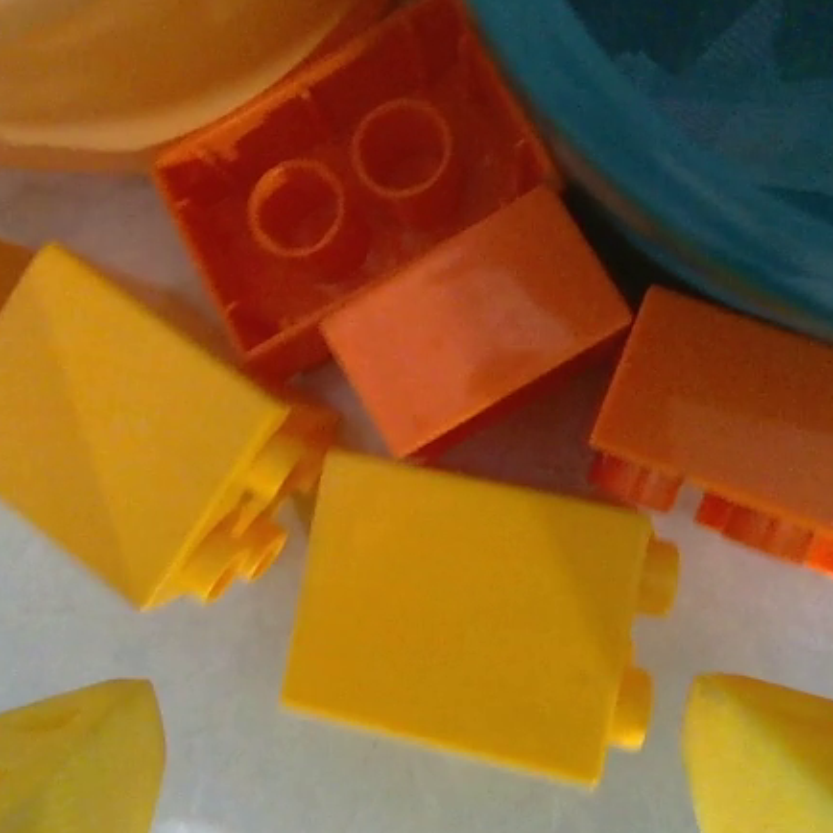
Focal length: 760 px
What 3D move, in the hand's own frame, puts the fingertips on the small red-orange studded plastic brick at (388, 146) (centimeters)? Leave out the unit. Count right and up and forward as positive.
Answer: [-0.4, 6.2, 4.2]
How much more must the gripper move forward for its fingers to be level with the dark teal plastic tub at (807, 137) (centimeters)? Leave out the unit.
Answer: 4.8
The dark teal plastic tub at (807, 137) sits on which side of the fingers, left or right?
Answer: right
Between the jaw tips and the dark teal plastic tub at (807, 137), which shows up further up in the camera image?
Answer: the dark teal plastic tub at (807, 137)
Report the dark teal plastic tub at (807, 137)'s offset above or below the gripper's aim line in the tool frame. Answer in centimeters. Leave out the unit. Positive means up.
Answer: 6.3
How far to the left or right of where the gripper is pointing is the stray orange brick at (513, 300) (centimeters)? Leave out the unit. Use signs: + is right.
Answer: 1.1
